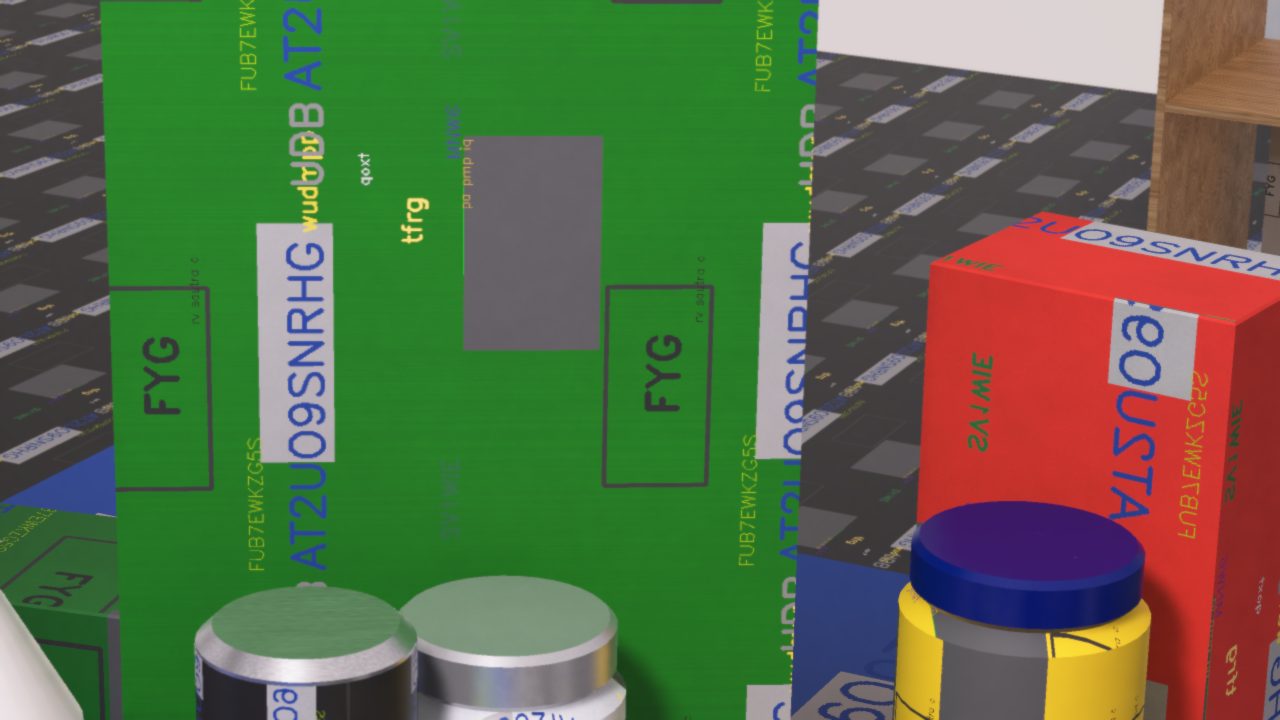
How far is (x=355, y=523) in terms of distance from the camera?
850 mm

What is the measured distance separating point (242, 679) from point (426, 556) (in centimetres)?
11.6

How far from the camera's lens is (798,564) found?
1168 millimetres

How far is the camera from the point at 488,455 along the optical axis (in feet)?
2.779

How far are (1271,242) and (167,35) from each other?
174.1 centimetres

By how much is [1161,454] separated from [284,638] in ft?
0.929

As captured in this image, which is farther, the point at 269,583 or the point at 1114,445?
the point at 1114,445

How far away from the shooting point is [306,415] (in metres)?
0.839

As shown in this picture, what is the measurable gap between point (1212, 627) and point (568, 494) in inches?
7.87

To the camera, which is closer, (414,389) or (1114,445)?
(414,389)

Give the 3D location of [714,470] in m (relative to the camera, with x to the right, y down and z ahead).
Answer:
(0.020, 0.029, 0.853)

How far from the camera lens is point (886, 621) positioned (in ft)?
3.673

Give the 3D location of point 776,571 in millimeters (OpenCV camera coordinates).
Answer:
(37, 57, 864)

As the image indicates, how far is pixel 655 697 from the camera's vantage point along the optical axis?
0.873 meters

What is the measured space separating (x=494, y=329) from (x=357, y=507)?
0.200 feet

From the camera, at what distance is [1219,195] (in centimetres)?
243.4

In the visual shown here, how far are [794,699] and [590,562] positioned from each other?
8.44 inches

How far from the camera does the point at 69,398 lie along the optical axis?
3.850 m

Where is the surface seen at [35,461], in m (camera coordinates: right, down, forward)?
(-0.687, 0.115, 3.641)

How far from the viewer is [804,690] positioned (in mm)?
1062
